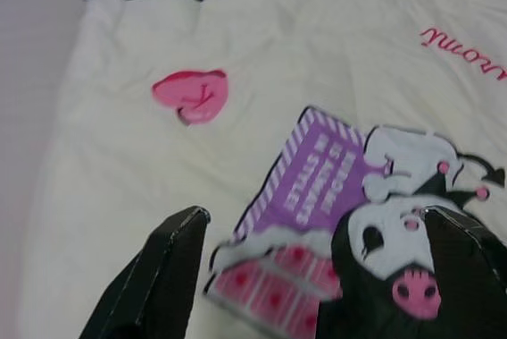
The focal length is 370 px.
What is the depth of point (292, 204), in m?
0.29
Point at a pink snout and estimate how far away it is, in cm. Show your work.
Location: (415, 290)
Edge pixels: (416, 269), (416, 317)
Apparent span = 317 - 269 = 48 px
Actual span ≈ 3.5 cm
Distance = focal length × actual span / apparent span = 370 × 3.5 / 48 = 27.0 cm
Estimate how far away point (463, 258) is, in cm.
8.7
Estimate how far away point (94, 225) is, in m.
0.27
